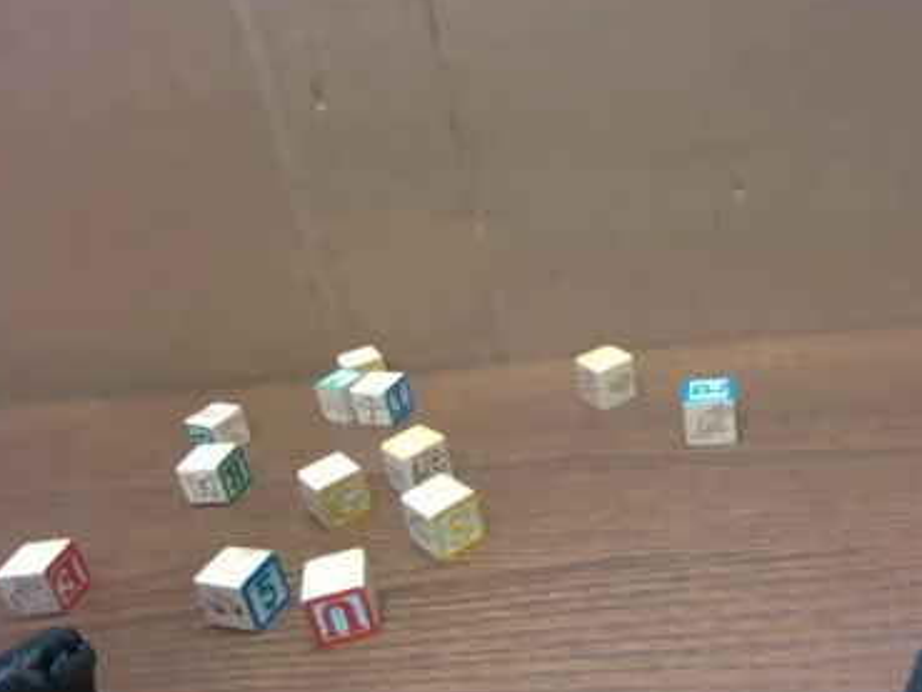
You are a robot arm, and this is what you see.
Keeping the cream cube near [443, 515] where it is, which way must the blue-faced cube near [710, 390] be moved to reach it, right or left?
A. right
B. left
B. left
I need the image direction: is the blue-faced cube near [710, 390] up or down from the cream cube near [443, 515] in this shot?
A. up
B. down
A. up
